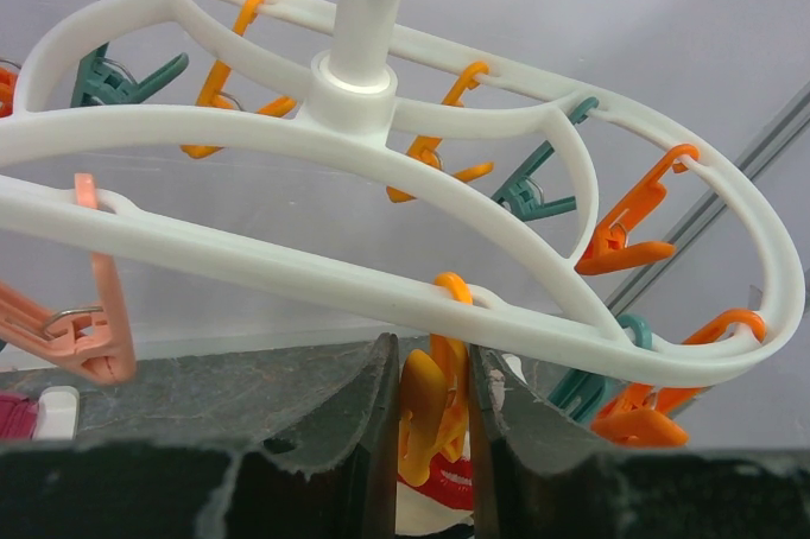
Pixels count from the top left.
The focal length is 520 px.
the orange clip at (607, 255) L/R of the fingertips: right
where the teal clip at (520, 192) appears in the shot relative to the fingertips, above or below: above
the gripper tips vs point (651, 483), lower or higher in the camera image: higher
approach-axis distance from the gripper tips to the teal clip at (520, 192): 99 mm
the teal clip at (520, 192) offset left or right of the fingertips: right: 38 mm
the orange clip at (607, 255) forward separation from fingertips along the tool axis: 66 mm
